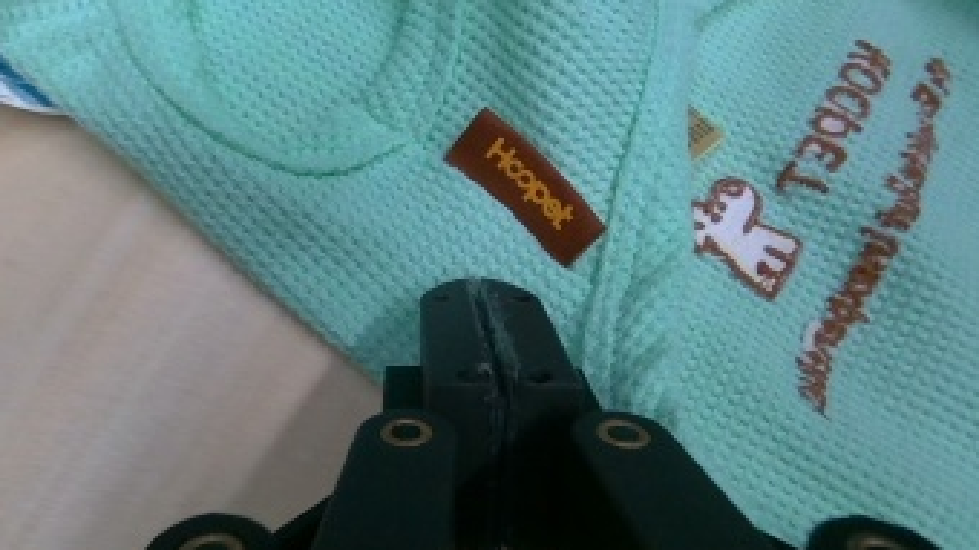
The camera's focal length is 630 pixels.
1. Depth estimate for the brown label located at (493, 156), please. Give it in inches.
Its depth is about 4.8 inches.
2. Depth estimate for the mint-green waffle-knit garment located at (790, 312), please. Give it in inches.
Its depth is about 4.8 inches.
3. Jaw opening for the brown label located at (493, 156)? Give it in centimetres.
About 1.1 centimetres across.
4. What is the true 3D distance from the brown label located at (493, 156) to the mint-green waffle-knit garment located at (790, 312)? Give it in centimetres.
6.7 centimetres
